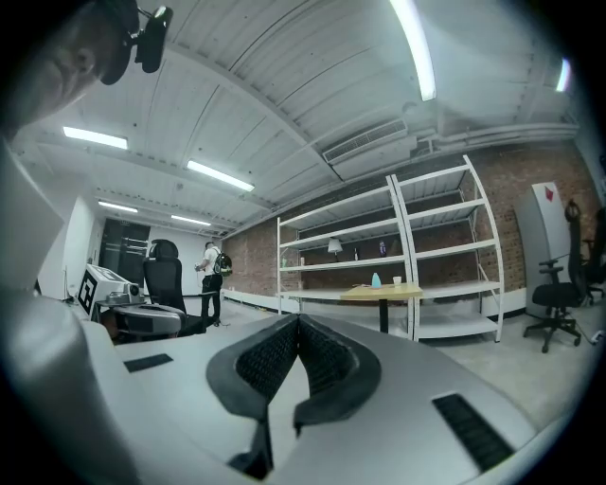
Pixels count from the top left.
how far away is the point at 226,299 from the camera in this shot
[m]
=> approx. 4.803 meters
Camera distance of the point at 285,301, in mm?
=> approx. 3031 millimeters
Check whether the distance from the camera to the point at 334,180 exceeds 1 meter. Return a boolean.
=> true
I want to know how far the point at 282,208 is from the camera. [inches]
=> approx. 137.2 inches
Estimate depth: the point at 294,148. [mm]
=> approx. 2049 millimeters
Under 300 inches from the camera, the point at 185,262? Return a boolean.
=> true
